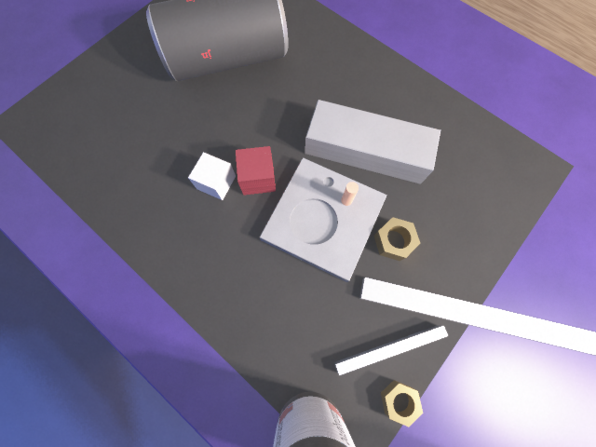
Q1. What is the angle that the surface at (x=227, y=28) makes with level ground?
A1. 45 deg

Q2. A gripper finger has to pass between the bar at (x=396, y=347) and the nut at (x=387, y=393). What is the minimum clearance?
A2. 19 mm

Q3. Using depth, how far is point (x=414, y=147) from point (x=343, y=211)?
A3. 86 mm

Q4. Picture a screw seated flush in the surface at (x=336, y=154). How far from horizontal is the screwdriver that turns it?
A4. 0 deg

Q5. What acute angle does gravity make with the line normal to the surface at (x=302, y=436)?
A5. 90 deg

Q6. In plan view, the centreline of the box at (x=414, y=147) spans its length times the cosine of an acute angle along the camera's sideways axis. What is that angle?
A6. 16 deg

